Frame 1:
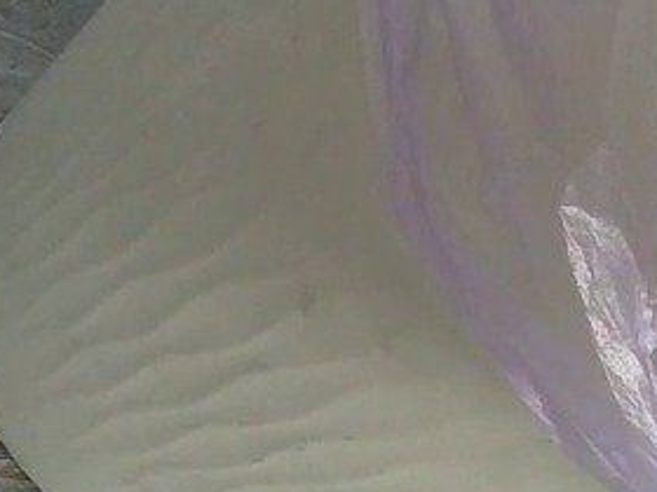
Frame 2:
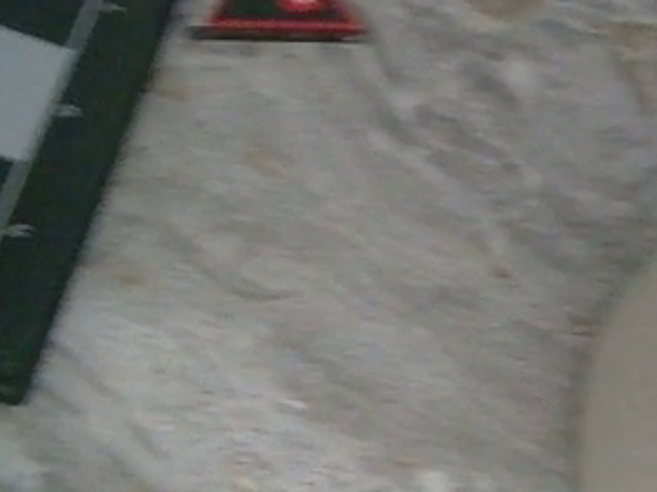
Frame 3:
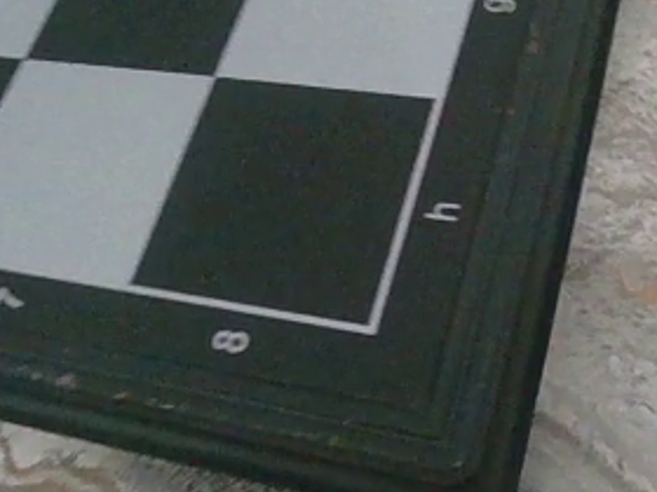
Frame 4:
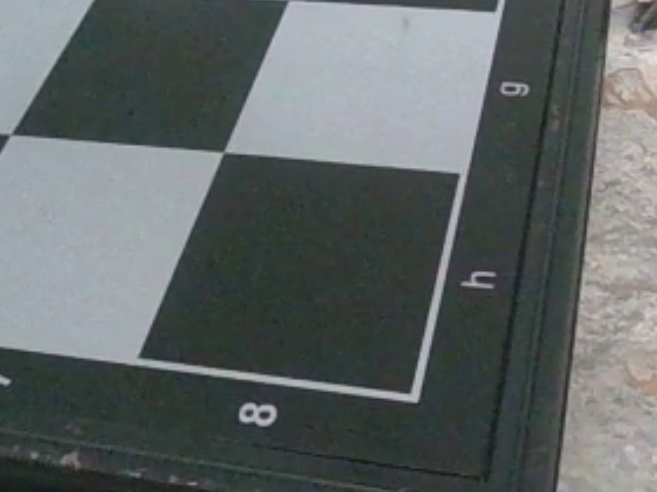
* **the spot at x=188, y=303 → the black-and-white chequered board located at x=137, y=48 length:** 6.2 centimetres
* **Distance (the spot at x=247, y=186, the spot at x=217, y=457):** 4.7 centimetres
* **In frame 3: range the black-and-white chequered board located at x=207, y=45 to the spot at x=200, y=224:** 3.6 centimetres
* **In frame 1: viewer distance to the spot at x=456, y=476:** 18.9 centimetres
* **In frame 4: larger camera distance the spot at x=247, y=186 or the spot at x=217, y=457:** the spot at x=247, y=186
